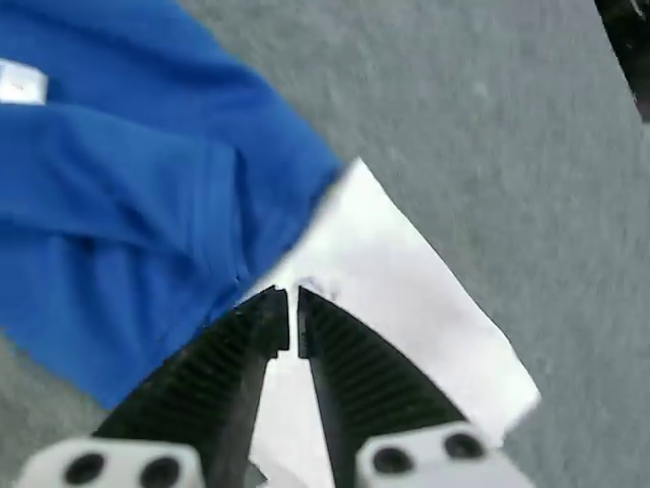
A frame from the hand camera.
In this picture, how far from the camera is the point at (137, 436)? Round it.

It's roughly 8 centimetres from the lens.

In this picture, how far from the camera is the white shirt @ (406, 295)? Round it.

It's roughly 25 centimetres from the lens.

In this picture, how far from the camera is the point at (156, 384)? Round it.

It's roughly 9 centimetres from the lens.

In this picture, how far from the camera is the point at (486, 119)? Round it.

It's roughly 27 centimetres from the lens.

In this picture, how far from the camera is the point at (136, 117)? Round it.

It's roughly 20 centimetres from the lens.

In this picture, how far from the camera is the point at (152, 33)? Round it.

It's roughly 20 centimetres from the lens.

